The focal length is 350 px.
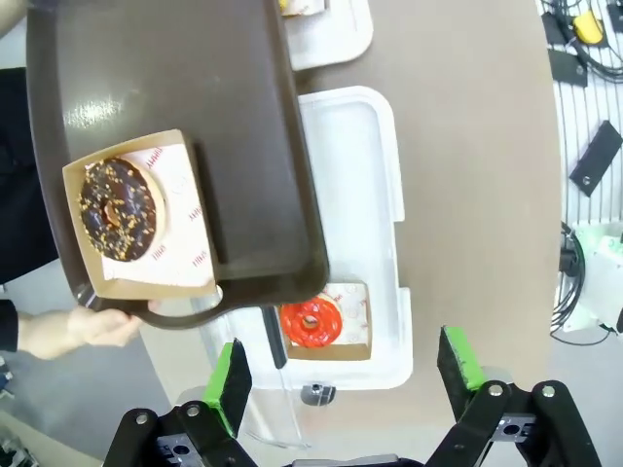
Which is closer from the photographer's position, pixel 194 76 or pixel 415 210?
pixel 194 76

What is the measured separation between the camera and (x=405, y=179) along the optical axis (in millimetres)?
458

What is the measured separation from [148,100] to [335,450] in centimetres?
69.4

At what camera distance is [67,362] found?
2.12 m

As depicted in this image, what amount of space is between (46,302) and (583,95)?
9.673 ft

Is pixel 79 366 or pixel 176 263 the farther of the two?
pixel 79 366

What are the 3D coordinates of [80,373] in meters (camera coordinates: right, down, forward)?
(-1.734, 1.015, 2.118)

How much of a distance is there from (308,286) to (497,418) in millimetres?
214

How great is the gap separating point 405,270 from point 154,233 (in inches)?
13.77

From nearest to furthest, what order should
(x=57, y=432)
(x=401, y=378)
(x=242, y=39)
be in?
1. (x=242, y=39)
2. (x=401, y=378)
3. (x=57, y=432)

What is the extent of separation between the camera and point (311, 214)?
27.5cm

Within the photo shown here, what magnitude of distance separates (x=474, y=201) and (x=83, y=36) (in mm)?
522

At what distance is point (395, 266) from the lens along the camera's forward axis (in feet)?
1.55

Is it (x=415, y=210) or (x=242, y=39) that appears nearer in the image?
(x=242, y=39)

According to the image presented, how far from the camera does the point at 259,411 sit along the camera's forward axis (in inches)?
24.72

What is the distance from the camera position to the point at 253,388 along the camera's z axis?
1.950 feet

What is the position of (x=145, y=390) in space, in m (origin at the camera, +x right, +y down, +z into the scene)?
(-1.072, 0.989, 1.969)

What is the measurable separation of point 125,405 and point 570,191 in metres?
2.72

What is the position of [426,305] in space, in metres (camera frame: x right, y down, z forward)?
(0.175, 0.101, 0.506)

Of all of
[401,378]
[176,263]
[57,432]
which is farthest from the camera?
[57,432]

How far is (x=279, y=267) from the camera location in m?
0.30

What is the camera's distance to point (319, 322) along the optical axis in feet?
1.67

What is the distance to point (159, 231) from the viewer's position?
280 mm
